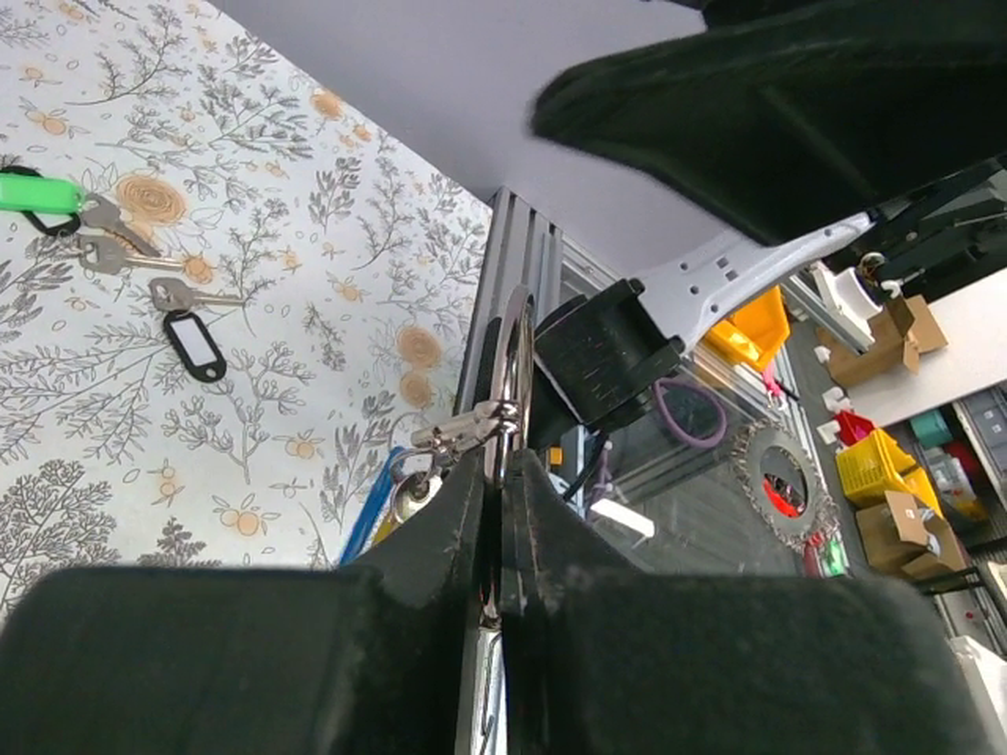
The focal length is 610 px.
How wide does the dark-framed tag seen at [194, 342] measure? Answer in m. 0.023
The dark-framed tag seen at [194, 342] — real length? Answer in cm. 4.9
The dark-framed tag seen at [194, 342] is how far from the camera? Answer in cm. 35.3
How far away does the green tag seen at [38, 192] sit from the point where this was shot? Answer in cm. 33.4
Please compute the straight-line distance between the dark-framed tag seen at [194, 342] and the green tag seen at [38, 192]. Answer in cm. 11.4
